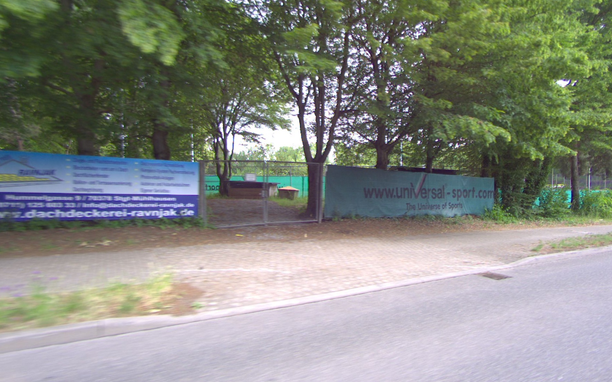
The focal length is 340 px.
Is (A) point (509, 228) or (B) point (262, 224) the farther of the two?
(A) point (509, 228)

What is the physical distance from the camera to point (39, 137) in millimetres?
29252

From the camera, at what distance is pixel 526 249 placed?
8786 mm

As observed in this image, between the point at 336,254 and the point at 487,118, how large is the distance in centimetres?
600

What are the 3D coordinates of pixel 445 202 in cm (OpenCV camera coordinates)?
(632, 49, 1552)

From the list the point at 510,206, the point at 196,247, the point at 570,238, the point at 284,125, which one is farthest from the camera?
the point at 284,125

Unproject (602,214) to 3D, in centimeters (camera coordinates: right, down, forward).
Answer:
(1810, 138, 2079)

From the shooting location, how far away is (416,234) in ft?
35.8

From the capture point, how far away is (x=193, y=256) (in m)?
6.87

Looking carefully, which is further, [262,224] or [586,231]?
[586,231]

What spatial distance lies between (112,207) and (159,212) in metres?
1.17

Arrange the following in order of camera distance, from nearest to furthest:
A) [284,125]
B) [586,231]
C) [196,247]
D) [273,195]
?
[196,247], [586,231], [273,195], [284,125]

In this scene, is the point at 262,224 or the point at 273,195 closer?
the point at 262,224

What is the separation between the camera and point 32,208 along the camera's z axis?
8315 millimetres

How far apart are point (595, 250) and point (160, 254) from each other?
38.0 feet

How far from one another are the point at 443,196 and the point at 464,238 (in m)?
5.35

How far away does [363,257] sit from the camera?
24.8ft

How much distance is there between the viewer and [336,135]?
53.1 ft

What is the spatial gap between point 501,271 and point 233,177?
2510cm

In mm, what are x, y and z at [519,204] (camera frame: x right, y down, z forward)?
(10928, 668, 17473)

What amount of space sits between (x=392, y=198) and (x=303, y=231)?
5.14 m

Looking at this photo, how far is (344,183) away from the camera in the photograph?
12.7m

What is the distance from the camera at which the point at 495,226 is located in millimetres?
13799
